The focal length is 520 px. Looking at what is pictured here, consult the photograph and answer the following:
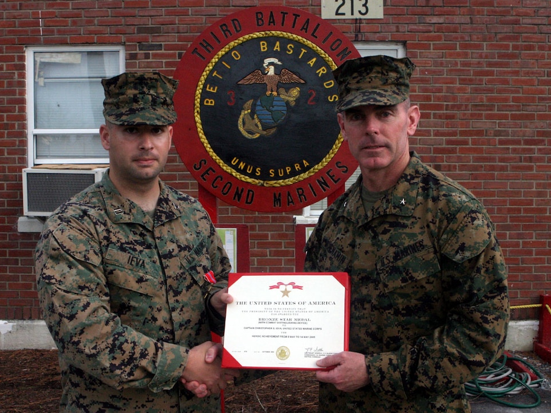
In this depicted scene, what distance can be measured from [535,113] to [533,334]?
231 centimetres

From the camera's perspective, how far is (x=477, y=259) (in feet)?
6.08

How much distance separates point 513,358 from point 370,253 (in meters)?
3.63

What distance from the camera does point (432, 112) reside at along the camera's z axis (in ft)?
17.5

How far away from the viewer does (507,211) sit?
17.7 ft

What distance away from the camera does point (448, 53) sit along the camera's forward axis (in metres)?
5.30

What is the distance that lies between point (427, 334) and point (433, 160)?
12.0 ft

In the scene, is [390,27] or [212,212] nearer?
[212,212]

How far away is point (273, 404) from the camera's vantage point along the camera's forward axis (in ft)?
13.8

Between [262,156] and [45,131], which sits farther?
[45,131]

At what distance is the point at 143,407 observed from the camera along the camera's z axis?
6.97 ft

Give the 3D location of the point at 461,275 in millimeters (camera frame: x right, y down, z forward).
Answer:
(678, 251, 1880)

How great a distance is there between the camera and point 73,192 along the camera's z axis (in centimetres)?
527

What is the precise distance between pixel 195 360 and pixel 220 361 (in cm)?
12

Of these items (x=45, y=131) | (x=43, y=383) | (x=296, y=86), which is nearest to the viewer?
(x=296, y=86)

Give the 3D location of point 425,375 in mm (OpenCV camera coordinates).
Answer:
(544, 612, 1875)

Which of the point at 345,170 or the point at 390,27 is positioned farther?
the point at 390,27

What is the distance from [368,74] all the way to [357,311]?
98 centimetres

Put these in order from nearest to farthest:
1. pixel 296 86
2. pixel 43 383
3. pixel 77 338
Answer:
pixel 77 338 → pixel 296 86 → pixel 43 383

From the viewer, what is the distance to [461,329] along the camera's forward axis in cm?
186

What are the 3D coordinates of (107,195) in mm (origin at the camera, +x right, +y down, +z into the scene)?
(-727, -47, 2231)

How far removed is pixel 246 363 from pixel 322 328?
13.1 inches

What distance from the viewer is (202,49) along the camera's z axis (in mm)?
2921
